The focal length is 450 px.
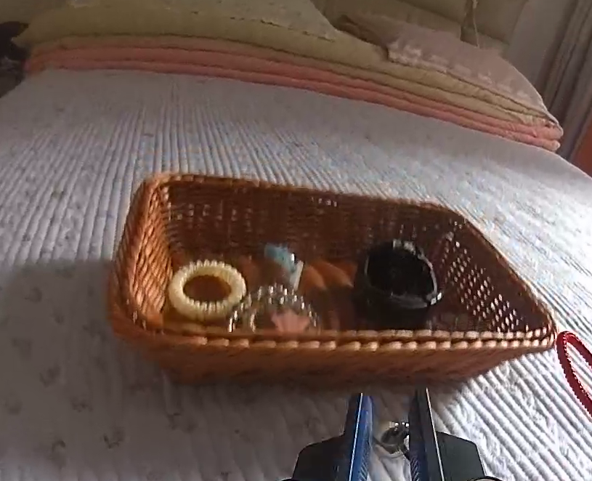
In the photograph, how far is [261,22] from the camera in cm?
105.6

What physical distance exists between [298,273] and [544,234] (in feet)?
1.582

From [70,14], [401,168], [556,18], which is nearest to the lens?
[401,168]

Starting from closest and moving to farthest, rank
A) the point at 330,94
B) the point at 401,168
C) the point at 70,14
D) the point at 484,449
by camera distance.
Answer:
the point at 484,449 < the point at 401,168 < the point at 70,14 < the point at 330,94

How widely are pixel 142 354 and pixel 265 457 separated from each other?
0.333 ft

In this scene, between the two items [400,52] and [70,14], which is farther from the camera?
[400,52]

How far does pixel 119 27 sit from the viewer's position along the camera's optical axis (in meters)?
0.948

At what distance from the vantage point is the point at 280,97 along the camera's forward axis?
39.04 inches

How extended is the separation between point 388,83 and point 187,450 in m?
1.185

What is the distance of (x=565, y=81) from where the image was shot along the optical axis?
1.942m

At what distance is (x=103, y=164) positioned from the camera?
1.619 ft

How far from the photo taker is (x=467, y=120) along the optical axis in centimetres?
131.0

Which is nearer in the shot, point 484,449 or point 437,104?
point 484,449

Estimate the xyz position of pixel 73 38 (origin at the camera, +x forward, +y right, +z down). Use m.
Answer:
(0.921, -0.565, -0.496)

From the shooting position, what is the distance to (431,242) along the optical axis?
403 mm

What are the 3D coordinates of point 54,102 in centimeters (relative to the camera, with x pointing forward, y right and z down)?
(68.4, -43.7, -25.0)

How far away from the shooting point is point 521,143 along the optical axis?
1.395 m

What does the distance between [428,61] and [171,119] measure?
86.0cm

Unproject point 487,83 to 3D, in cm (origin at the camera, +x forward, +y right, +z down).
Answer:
(131.0, 59.8, -53.2)

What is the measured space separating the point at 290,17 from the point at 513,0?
4.283 ft

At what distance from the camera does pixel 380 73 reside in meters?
1.195

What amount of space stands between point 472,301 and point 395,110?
968 millimetres
